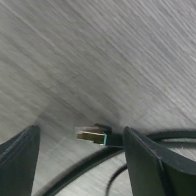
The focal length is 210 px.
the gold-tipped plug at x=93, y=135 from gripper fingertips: 1.1 centimeters
